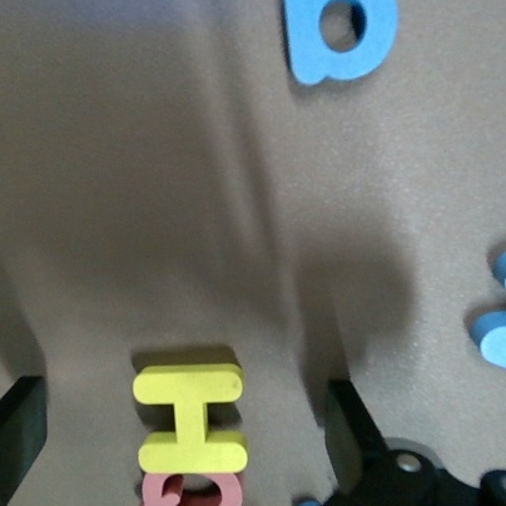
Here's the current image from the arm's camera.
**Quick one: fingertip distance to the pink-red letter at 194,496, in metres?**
0.029 metres in a straight line.

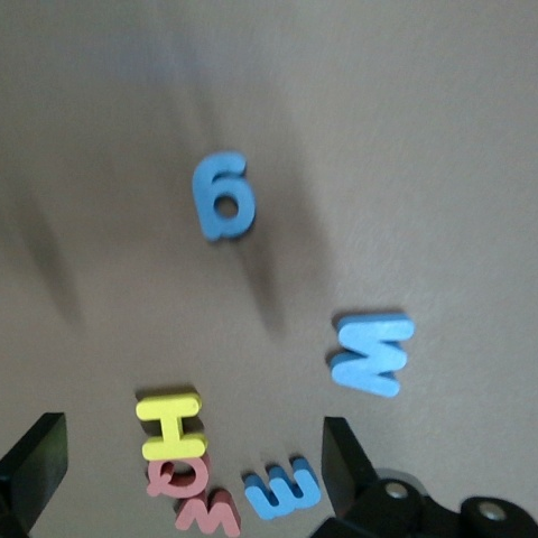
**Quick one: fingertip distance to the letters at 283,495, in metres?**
0.088 metres in a straight line.

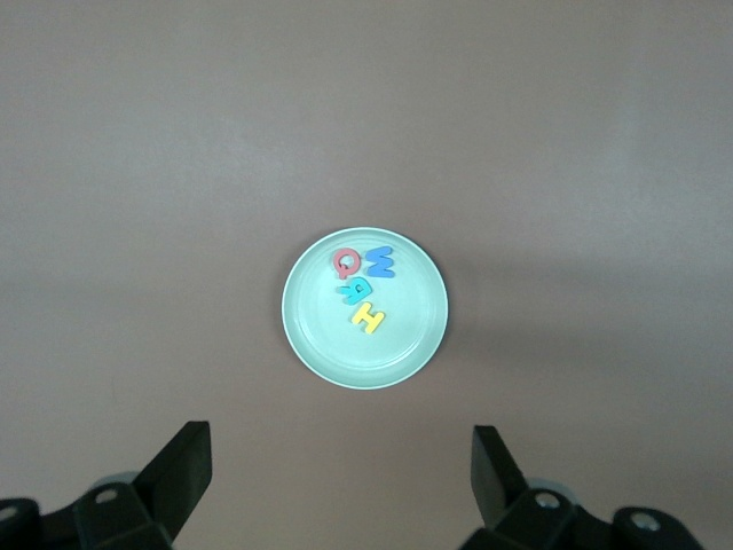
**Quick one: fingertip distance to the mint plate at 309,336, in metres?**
0.398 metres in a straight line.

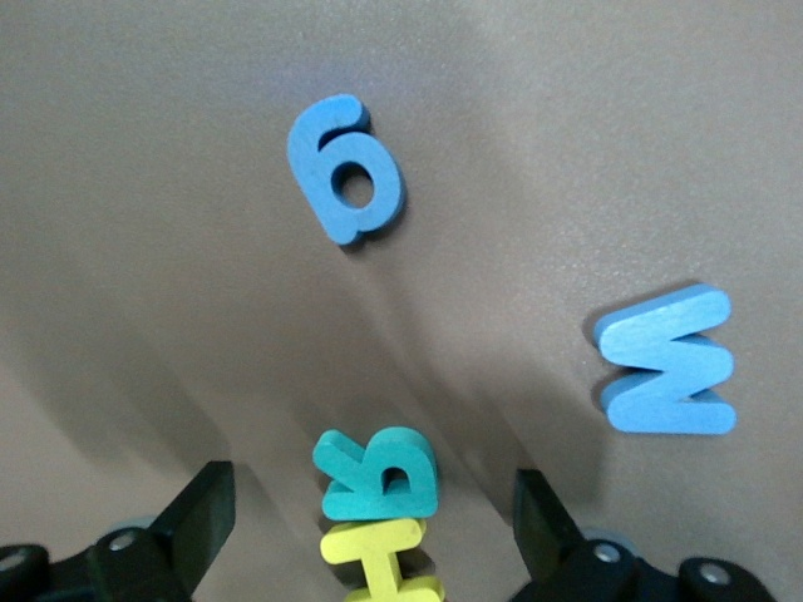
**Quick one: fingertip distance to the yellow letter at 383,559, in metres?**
0.025 metres in a straight line.

